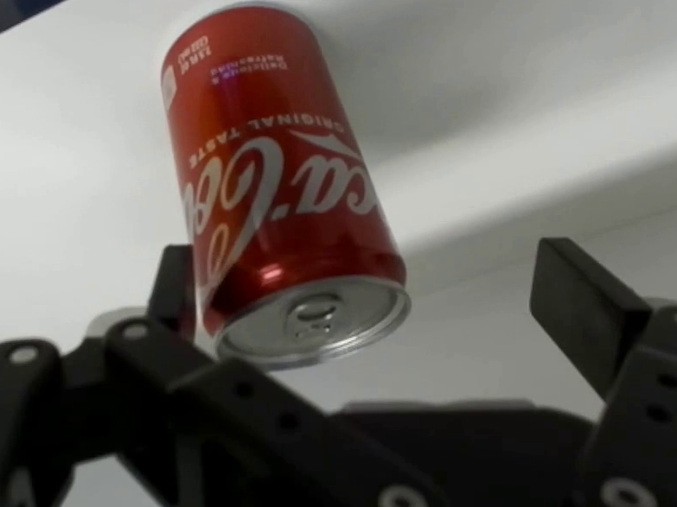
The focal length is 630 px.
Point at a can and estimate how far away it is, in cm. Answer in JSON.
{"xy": [275, 115], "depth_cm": 18.3}
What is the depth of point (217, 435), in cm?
8.7
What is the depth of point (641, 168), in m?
0.351
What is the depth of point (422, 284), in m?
0.411
